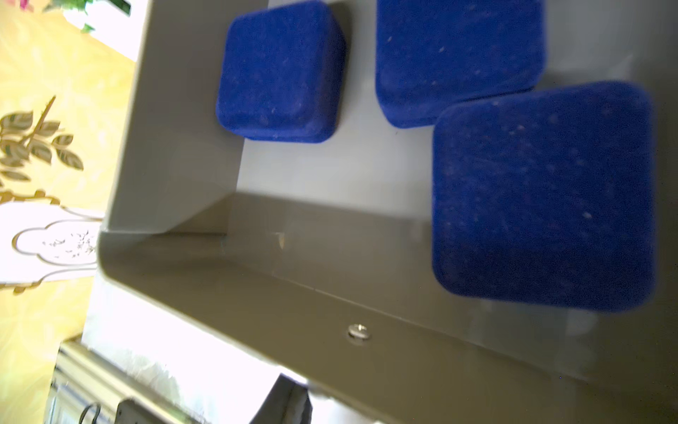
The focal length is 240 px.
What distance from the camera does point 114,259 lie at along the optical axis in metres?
0.10

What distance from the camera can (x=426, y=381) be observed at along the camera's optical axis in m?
0.07

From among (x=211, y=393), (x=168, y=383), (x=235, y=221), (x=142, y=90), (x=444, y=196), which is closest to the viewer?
(x=444, y=196)

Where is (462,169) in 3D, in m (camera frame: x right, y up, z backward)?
(0.036, 0.012, -0.072)

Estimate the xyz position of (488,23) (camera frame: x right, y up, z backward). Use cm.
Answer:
(4.4, 5.5, -7.4)

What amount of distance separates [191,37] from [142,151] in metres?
0.05

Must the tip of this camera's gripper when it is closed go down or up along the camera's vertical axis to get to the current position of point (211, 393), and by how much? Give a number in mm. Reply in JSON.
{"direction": "down", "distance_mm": 173}

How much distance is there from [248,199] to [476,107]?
0.383 ft

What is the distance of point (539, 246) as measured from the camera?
0.06 m

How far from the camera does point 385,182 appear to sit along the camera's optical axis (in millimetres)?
108

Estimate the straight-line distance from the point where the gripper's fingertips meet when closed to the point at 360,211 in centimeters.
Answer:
5.4

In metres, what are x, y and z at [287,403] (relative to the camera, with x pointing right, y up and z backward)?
(-0.015, -0.048, -0.064)

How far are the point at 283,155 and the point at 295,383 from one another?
9.8 centimetres

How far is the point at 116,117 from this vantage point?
0.50 metres

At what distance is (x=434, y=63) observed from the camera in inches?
3.10

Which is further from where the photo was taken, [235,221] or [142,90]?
[235,221]

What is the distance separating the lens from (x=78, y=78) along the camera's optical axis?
445 millimetres

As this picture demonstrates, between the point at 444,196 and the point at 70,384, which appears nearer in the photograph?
the point at 444,196

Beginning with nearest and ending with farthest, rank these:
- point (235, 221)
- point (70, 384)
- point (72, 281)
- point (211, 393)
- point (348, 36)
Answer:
point (348, 36)
point (235, 221)
point (211, 393)
point (70, 384)
point (72, 281)

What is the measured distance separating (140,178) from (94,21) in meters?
0.40

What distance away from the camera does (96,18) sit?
1.012 ft

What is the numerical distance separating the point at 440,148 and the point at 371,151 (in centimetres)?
4.0

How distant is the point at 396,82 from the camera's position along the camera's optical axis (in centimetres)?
8.3

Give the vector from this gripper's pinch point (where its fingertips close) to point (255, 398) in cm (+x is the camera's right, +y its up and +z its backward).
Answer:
(-11.1, -16.0, -19.5)

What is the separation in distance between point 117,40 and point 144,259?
1.418ft

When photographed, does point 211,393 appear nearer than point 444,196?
No

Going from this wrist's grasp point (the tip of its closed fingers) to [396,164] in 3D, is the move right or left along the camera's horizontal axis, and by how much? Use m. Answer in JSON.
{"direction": "right", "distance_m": 0.022}
